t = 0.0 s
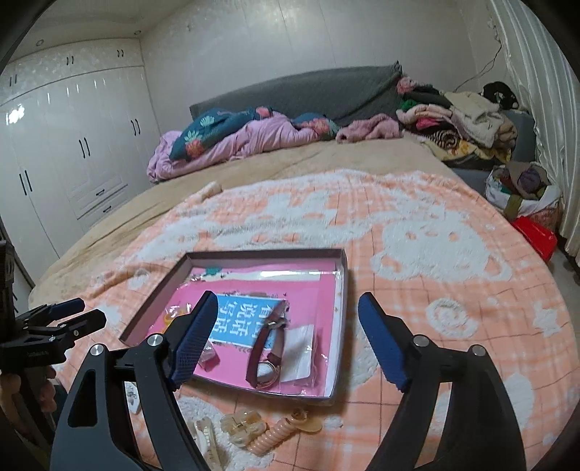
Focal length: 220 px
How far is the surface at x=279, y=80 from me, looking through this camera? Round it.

about 1.7 m

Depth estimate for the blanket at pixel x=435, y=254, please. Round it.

about 0.3 m

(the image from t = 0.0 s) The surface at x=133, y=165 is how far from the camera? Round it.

about 2.1 m

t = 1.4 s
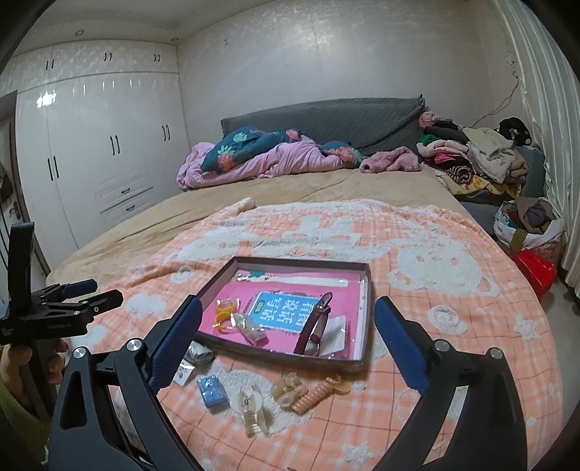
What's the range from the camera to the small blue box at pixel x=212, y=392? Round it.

about 0.2 m

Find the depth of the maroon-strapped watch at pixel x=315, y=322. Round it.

about 0.3 m

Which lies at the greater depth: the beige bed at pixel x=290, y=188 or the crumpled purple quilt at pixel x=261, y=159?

the crumpled purple quilt

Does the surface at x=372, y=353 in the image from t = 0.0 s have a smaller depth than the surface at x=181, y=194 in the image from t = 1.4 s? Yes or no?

yes

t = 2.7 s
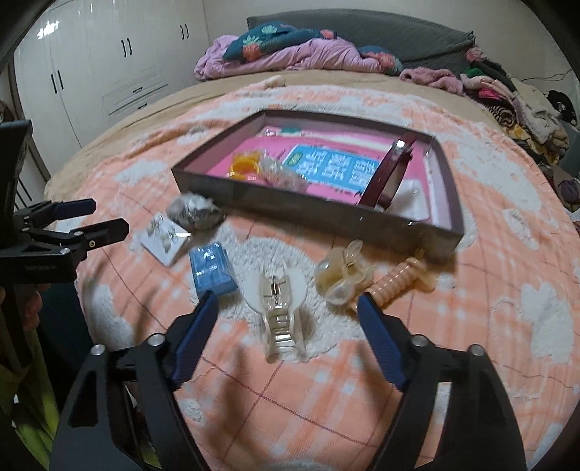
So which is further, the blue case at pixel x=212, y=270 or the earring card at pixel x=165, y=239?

the earring card

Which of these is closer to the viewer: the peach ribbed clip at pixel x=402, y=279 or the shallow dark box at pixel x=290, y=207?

the peach ribbed clip

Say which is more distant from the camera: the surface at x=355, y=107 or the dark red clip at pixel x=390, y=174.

the surface at x=355, y=107

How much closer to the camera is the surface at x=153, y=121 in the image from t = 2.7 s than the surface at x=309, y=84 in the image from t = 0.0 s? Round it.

1.0 m

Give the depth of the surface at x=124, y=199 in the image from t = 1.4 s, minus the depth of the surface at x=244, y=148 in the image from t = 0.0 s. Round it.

0.5 m

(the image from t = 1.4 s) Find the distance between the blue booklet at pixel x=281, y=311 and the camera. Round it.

about 0.4 m

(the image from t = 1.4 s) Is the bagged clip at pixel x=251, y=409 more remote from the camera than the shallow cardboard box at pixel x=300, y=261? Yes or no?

no

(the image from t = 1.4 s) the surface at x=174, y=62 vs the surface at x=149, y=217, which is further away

the surface at x=174, y=62

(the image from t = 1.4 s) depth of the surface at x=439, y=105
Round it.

about 1.5 m

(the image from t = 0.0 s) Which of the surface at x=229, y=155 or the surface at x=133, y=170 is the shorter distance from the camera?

the surface at x=229, y=155

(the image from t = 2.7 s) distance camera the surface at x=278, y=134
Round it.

about 0.3 m

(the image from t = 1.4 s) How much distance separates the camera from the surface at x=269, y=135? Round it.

about 1.7 m

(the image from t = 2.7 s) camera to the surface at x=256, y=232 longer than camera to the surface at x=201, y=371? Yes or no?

yes

